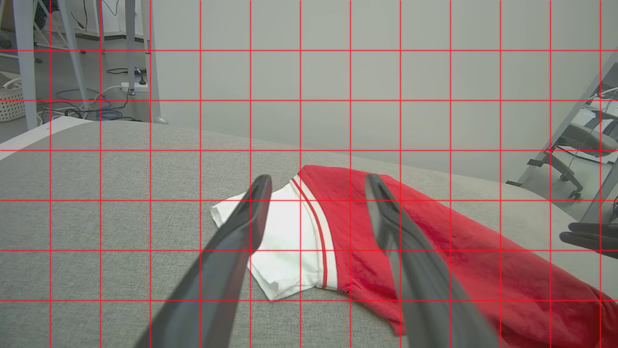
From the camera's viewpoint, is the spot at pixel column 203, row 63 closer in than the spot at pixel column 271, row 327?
No
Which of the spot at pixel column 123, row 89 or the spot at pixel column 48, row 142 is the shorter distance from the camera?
The spot at pixel column 48, row 142
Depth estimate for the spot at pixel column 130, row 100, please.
135 centimetres
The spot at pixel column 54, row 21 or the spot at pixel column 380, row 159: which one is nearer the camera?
The spot at pixel column 380, row 159
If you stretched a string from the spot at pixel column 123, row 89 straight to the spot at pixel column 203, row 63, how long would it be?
123 centimetres
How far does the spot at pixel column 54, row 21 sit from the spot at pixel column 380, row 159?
282 centimetres
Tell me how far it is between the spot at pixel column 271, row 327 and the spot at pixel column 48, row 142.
43 centimetres
